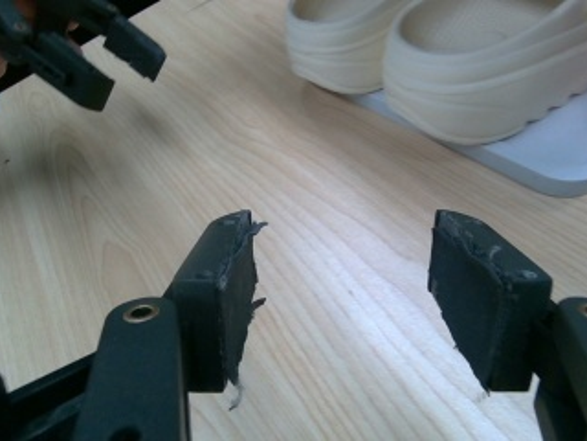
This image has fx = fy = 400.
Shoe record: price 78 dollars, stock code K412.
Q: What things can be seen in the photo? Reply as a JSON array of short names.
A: ["cream shoes", "pale tray", "wood-grain surface", "black gripper jaws"]
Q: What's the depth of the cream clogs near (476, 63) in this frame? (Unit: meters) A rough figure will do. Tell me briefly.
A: Estimated at 0.18m.
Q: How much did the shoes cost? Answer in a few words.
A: Can't tell from the photo.
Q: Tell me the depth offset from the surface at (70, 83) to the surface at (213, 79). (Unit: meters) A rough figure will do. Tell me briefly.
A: 0.13m behind.
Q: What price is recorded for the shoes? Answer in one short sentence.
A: The recorded price of the shoes is 78 dollars.
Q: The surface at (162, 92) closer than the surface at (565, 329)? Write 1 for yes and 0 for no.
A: 0
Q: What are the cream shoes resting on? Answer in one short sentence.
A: The cream shoes are resting on a pale tray.
